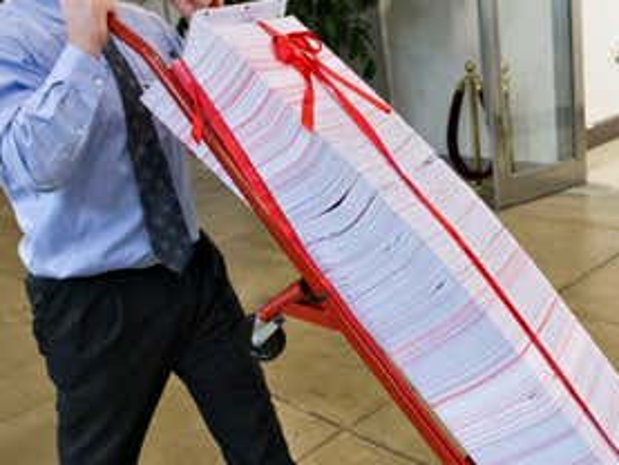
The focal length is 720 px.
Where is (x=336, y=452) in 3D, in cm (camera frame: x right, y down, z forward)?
(10, 72, 239)

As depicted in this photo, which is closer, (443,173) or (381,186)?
(381,186)

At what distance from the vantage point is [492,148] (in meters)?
4.63

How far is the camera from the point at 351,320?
3.94 ft

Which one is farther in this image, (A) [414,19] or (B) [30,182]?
(A) [414,19]

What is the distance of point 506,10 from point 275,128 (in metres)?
4.41

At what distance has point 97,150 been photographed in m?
1.54

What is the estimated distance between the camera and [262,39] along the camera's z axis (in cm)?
126

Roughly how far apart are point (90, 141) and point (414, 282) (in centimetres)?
76

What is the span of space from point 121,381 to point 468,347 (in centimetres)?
87

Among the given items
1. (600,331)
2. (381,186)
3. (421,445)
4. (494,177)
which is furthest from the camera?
(494,177)

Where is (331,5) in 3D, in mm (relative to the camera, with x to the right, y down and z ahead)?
(177, -1530, 5006)

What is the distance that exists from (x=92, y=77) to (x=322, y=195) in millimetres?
434

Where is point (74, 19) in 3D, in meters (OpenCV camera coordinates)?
(-0.35, -0.33, 1.25)

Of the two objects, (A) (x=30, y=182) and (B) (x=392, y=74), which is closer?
(A) (x=30, y=182)

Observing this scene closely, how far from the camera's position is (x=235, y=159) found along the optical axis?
1.19m

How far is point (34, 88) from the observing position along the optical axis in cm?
142

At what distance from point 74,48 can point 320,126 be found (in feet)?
1.39

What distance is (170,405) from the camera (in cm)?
291

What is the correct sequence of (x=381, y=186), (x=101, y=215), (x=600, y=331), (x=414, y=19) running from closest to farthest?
(x=381, y=186) < (x=101, y=215) < (x=600, y=331) < (x=414, y=19)

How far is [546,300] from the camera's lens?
123 cm

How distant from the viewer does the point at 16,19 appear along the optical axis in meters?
1.47

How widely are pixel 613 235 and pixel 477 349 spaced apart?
3.26 m
